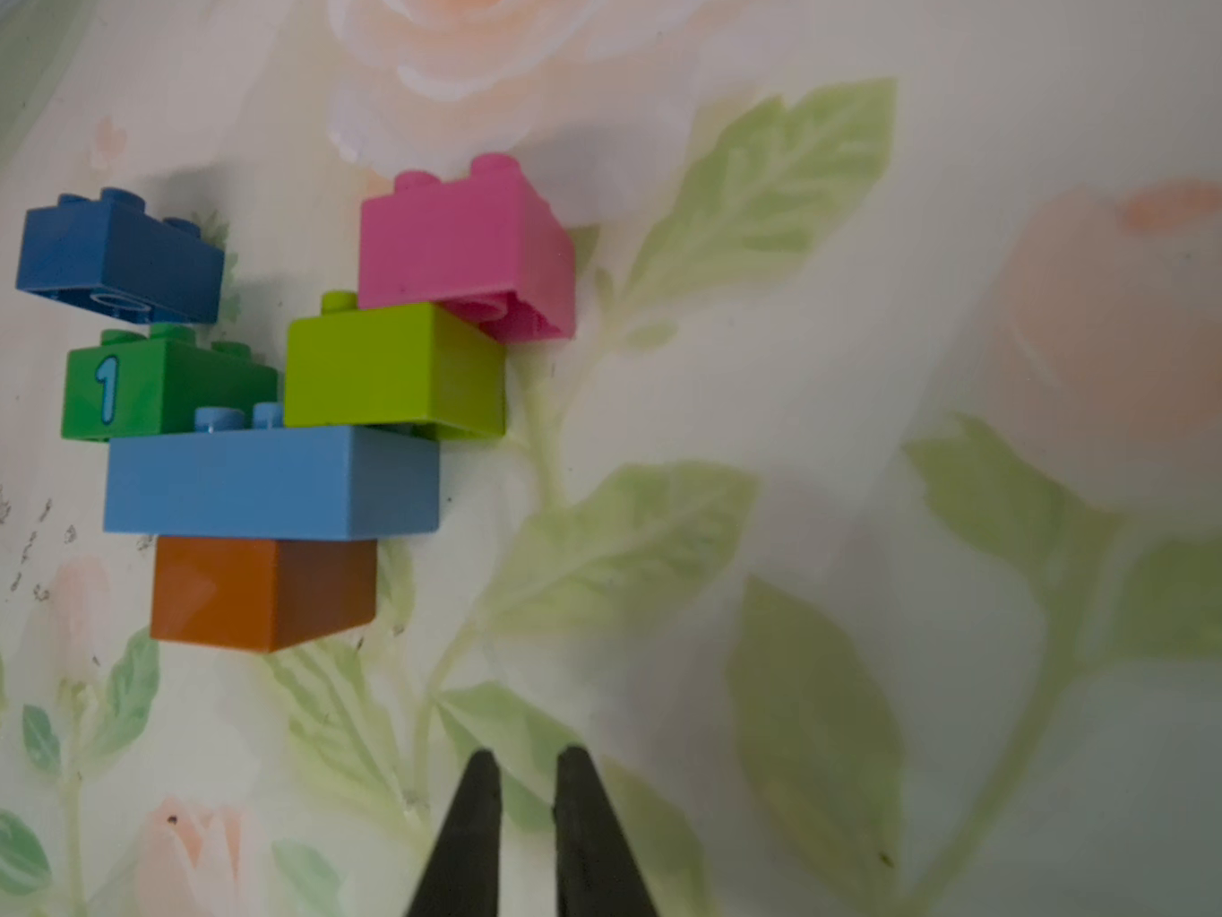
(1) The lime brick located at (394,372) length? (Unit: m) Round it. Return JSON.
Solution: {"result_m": 0.04}
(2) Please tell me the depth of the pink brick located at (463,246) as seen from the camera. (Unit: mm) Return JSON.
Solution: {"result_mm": 104}
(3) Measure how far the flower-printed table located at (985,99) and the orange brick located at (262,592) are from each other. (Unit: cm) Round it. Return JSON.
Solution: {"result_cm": 15}
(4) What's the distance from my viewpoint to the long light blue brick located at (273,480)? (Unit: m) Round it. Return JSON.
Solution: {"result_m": 0.11}
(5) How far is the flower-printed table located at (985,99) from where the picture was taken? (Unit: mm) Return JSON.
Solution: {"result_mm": 102}
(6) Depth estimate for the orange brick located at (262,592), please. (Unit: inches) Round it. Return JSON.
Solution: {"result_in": 4}
